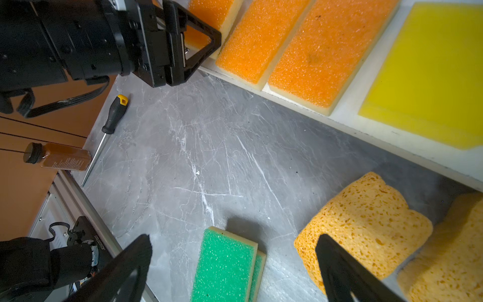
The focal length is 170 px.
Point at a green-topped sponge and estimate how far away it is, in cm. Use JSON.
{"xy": [260, 258], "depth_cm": 20.8}
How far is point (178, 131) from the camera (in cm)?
33.6
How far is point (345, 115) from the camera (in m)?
0.158
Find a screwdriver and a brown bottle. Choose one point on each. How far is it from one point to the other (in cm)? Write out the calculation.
Screwdriver: at (118, 108), depth ≈ 41.3 cm
Brown bottle: at (54, 155), depth ≈ 38.4 cm
Offset across the image ≈ 16.5 cm
Depth offset = 41.3 − 38.4 = 2.9 cm
Straight-line distance = √(offset across the image² + depth offset²) = √(16.5² + 2.9²) = 16.8 cm
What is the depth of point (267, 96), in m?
0.204
